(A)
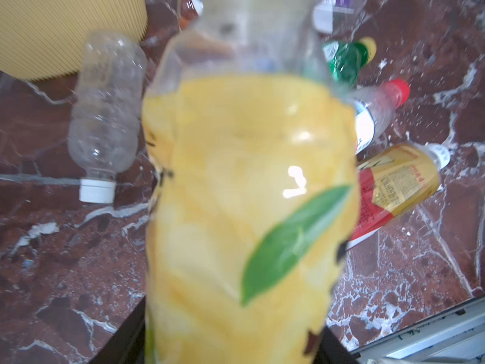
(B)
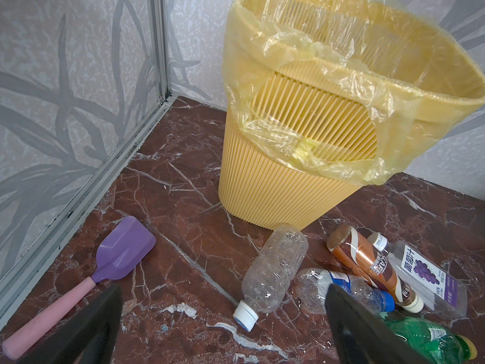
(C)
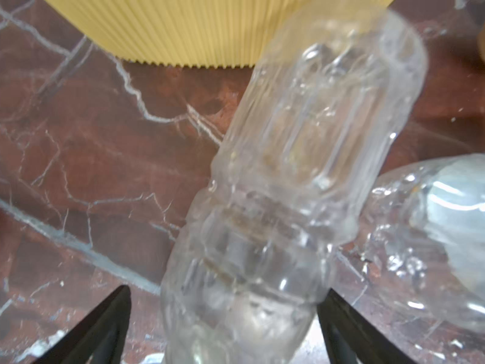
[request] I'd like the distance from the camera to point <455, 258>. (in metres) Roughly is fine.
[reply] Close to 0.08 m.
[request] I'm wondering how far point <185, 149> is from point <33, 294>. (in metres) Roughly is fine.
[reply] About 0.13 m apart.
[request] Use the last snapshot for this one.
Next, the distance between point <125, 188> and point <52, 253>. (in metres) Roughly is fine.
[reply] Estimated: 0.06 m.
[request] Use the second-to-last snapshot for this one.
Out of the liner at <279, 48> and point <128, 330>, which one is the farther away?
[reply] I'd go with point <128, 330>.
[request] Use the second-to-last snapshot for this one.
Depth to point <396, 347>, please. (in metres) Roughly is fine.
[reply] I'd estimate 0.06 m.
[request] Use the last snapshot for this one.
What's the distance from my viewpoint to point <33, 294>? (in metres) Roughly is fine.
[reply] I'd say 0.12 m.
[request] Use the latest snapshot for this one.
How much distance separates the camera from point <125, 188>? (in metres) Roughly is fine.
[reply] About 0.12 m.
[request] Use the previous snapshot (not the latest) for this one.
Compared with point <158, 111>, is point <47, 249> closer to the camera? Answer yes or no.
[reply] yes
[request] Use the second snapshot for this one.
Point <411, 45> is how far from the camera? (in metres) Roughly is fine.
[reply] Estimated at 0.31 m.
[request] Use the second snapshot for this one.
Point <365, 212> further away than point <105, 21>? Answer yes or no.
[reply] yes
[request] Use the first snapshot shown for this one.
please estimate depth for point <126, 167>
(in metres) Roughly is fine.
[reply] Maybe 0.21 m.
